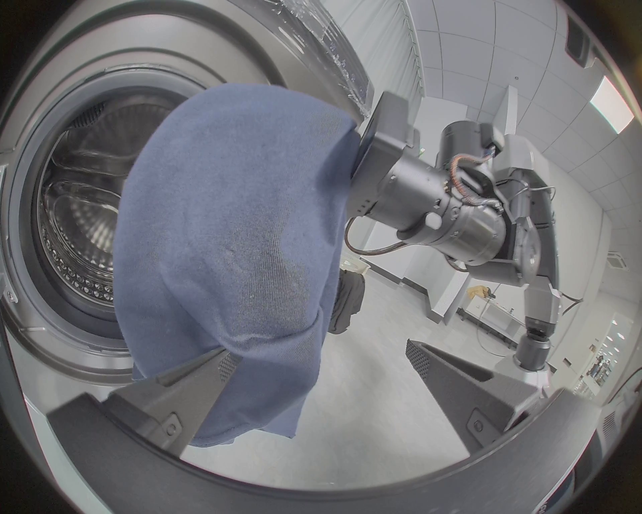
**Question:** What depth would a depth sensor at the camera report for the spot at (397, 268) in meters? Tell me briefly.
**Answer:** About 2.330 m from the camera.

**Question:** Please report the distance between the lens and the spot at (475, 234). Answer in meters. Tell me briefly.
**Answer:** 0.102 m or so.

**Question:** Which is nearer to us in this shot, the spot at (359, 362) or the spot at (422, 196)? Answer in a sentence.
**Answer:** The spot at (422, 196) is closer to the camera.

